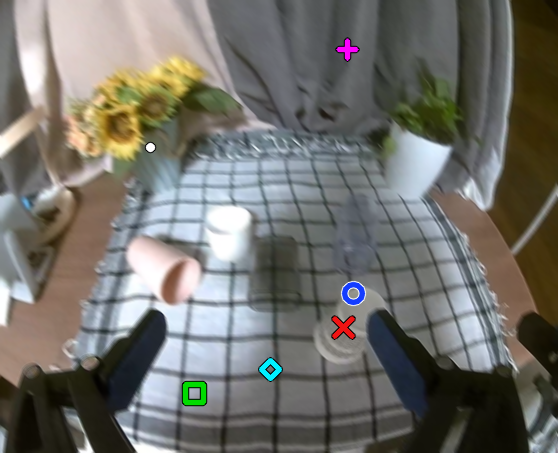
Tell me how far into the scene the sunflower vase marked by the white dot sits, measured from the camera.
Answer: About 391 millimeters.
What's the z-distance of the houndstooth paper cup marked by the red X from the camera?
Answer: About 222 millimeters.
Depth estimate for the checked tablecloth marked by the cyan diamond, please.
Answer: About 263 millimeters.
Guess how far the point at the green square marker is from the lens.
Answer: About 234 millimeters.
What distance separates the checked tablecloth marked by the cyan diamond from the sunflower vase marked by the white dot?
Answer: About 416 millimeters.
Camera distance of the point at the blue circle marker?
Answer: About 239 millimeters.
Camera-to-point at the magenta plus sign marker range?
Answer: About 381 millimeters.
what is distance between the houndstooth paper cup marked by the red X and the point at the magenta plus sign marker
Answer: About 489 millimeters.
